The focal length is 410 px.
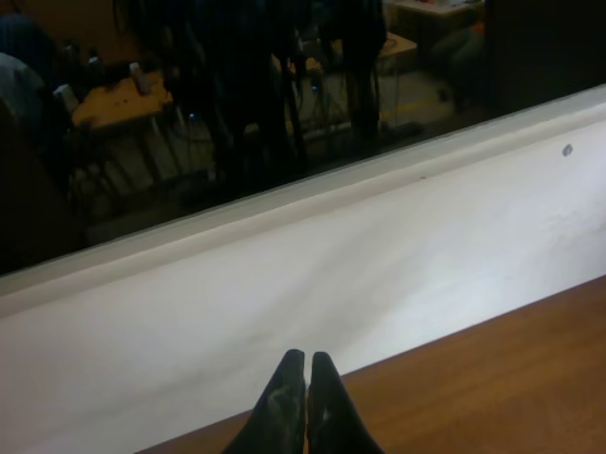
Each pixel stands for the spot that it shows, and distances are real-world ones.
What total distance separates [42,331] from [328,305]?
1.282 ft

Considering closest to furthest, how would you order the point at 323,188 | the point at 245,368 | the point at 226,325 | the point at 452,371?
the point at 323,188, the point at 226,325, the point at 245,368, the point at 452,371

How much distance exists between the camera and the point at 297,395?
0.071 meters

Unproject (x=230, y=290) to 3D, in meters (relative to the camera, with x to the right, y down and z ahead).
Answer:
(-0.101, 0.089, 0.576)

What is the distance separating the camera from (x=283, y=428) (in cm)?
6.1

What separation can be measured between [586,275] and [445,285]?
336 mm

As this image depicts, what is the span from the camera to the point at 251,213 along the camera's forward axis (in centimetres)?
53.6

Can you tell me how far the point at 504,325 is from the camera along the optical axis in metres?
0.763

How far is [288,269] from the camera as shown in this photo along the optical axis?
1.909 ft

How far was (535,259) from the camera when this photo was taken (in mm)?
717

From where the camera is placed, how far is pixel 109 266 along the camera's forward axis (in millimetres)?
514

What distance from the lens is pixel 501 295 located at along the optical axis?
2.454ft

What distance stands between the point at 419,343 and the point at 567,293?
320mm

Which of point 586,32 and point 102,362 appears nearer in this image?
point 102,362

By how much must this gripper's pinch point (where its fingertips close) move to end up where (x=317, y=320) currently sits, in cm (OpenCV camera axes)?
(2.2, 11.6, 55.7)

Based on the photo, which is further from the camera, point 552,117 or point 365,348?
point 365,348

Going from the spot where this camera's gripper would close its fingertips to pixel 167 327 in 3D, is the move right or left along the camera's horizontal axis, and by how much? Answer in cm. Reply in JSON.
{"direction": "left", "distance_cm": 19.2}

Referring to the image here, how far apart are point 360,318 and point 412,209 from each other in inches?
8.18

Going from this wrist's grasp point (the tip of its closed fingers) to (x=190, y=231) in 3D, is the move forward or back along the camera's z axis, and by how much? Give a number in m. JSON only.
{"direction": "forward", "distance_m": 0.435}

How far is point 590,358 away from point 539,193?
0.996 feet

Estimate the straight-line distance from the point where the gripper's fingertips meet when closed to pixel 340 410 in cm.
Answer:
3.0

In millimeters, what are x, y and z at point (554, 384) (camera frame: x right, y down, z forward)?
(415, 259, 656)

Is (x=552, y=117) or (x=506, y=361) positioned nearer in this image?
(x=552, y=117)

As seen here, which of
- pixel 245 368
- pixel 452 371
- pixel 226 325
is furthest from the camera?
pixel 452 371

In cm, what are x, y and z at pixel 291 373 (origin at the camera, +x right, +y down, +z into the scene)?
(-0.2, 2.8, 7.9)

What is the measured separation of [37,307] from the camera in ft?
1.680

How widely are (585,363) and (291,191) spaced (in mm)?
577
